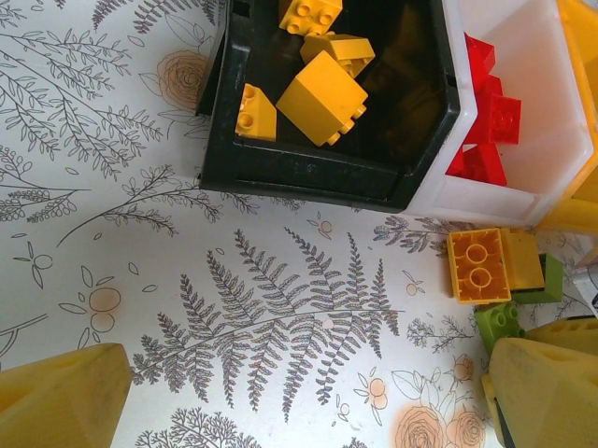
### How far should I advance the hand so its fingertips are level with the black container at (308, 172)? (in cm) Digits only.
10.7

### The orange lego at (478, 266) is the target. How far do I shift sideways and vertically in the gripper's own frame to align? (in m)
0.117 to the right, 0.061 down

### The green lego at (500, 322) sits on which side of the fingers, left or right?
right

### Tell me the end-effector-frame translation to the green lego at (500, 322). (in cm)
13.9 to the right, 10.3 down, 13.2 forward

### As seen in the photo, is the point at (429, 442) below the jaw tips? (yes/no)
yes

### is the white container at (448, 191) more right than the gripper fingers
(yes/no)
yes

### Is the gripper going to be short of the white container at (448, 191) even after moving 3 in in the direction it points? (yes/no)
yes

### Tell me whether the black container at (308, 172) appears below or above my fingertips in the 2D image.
above

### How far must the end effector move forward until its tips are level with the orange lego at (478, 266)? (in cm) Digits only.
13.9

